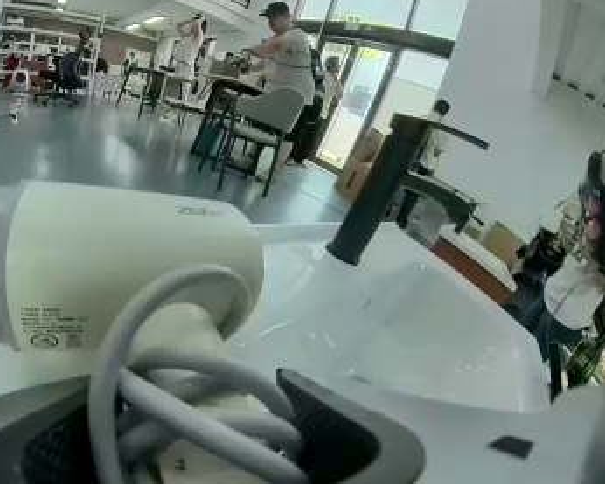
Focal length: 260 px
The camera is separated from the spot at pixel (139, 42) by 461.0cm.
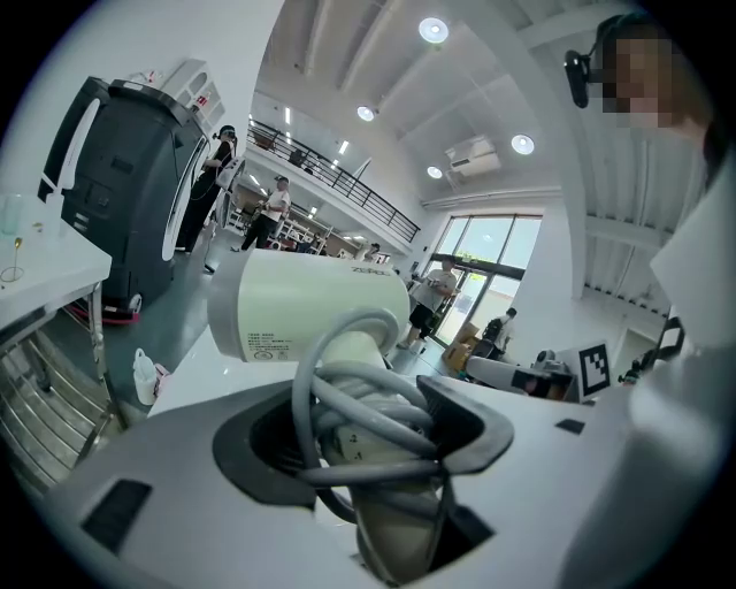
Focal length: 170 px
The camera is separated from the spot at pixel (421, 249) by 621.6cm.
